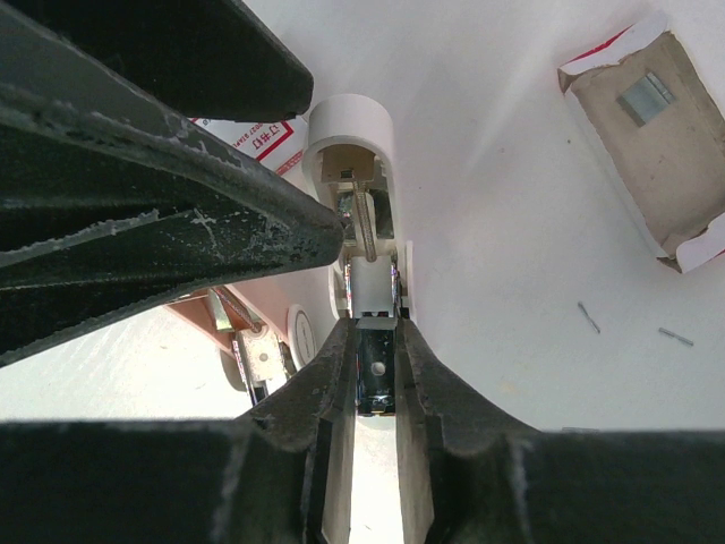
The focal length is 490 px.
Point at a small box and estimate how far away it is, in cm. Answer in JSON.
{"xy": [659, 135], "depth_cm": 16.7}
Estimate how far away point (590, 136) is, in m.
0.17
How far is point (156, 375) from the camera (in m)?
0.18
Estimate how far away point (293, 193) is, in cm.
8.9
